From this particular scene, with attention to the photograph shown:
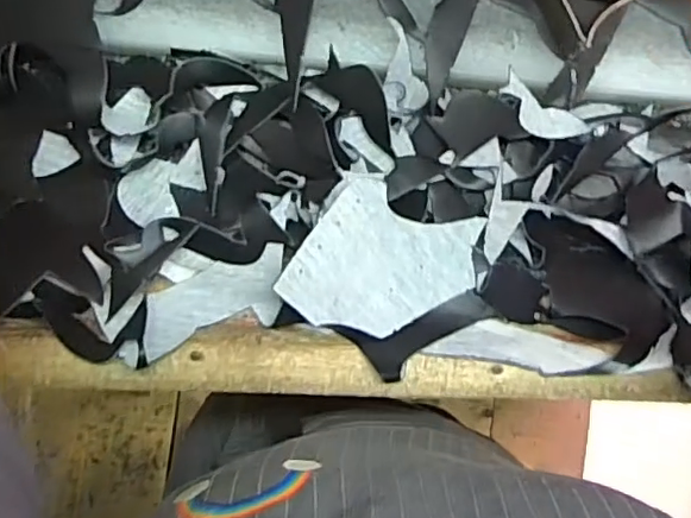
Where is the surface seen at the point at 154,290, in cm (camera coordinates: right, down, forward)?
(-13.2, 2.2, 46.9)

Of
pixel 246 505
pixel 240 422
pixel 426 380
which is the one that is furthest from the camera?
pixel 240 422

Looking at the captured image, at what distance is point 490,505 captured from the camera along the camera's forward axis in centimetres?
27.9

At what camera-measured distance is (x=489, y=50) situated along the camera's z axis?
0.476 meters

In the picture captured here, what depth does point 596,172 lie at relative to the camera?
500 mm

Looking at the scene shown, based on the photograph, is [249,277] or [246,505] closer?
[246,505]

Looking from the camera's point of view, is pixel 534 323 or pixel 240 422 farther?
pixel 240 422

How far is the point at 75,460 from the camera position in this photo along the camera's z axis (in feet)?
4.208

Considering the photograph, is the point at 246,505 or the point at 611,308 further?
the point at 611,308

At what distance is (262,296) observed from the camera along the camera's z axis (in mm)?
470

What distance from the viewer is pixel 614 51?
19.26 inches

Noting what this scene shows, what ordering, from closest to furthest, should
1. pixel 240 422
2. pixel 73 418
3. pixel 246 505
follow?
pixel 246 505
pixel 240 422
pixel 73 418

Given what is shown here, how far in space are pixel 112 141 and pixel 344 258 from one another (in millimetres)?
185

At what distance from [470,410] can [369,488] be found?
3.678 ft

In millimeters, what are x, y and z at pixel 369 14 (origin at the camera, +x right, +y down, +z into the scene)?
(17, -173, 471)

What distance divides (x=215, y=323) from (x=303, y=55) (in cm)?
19.6

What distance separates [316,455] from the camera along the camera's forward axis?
12.16 inches

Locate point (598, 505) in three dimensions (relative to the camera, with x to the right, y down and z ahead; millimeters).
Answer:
(109, 106, 282)

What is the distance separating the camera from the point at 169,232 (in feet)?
1.537

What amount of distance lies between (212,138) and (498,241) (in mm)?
218

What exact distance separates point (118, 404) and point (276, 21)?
101.4 centimetres

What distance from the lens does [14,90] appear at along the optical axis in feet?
1.565

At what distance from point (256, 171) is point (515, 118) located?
0.192m
